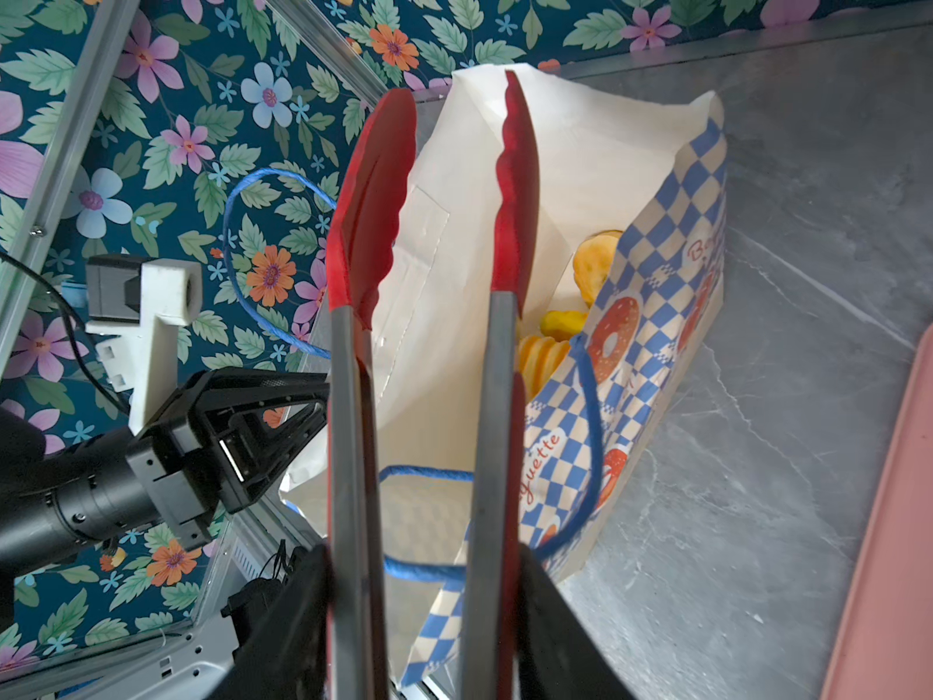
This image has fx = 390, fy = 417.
Aligning the claw with the pink tray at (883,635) in the gripper's own frame takes 12.5 in to the right and 8.0 in down.
Counting only the direction the gripper points, the pink tray is ahead of the jaw tips by 3.4 in.
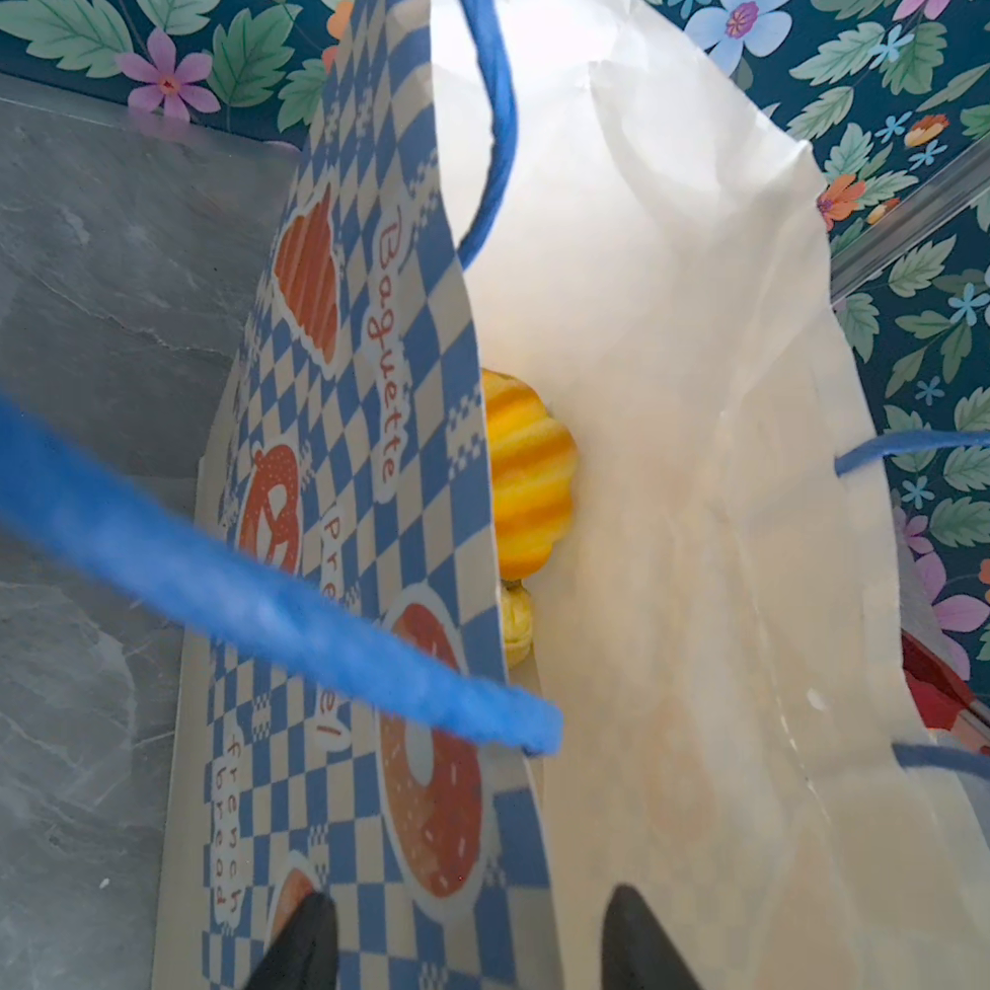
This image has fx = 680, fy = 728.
Aligning the claw with the blue-checked cream paper bag at (667,269) in the gripper's own frame takes 2.8 in to the right and 2.4 in up.
Counting only the direction the gripper points, the glossy yellow oblong toy loaf at (531,446) is ahead of the jaw tips by 8.7 in.
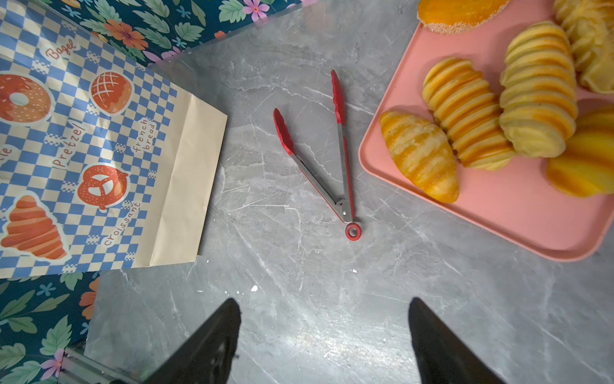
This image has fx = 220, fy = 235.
Counting only the direction the gripper points, the pink tray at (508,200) is ahead of the jaw tips by 6.0 in.
